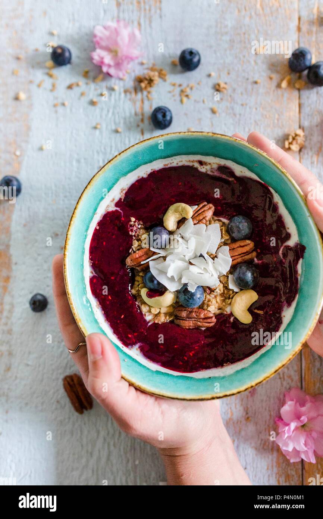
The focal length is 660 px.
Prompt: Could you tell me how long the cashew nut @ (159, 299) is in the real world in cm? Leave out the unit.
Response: 2.3

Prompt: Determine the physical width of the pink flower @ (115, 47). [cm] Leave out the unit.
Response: 3.7

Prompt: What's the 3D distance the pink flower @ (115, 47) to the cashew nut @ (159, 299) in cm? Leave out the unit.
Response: 20.0

